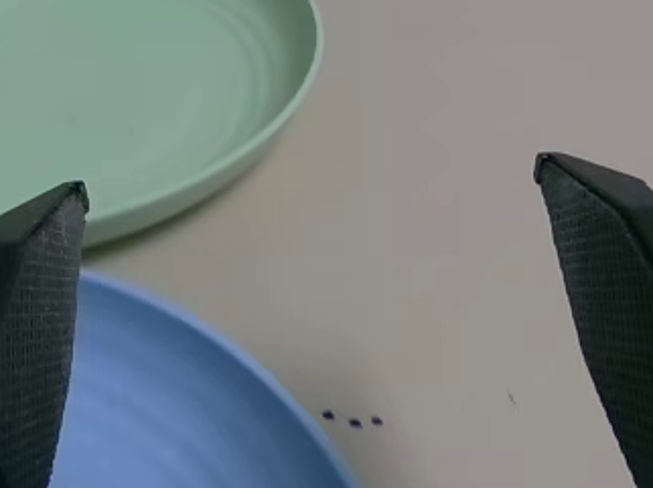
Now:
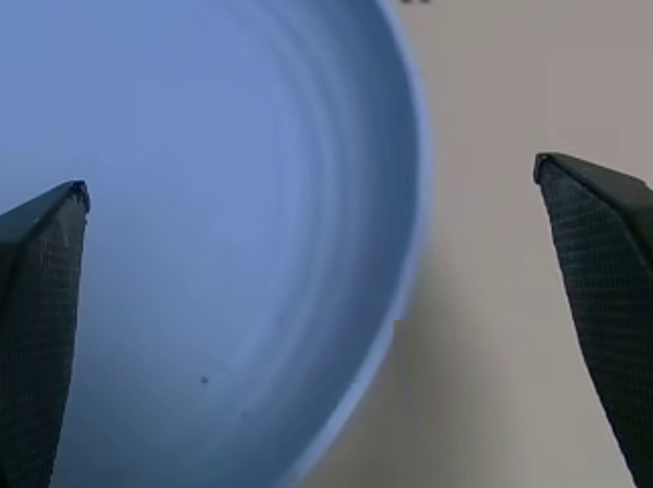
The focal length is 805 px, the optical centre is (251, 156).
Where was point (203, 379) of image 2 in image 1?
out of view
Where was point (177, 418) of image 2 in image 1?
out of view
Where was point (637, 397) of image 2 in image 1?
on the gripper
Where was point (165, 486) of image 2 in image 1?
out of view
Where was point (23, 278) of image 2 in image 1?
on the gripper
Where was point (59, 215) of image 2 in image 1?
on the gripper
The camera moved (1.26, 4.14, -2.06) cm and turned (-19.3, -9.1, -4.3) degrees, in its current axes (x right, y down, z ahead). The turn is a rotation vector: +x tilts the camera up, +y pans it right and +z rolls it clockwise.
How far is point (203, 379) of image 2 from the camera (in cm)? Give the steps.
Match in image 1: out of view, so can't triangulate
Estimated depth: about 15.7 cm
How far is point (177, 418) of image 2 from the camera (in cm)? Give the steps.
Match in image 1: out of view, so can't triangulate
Estimated depth: about 15.2 cm
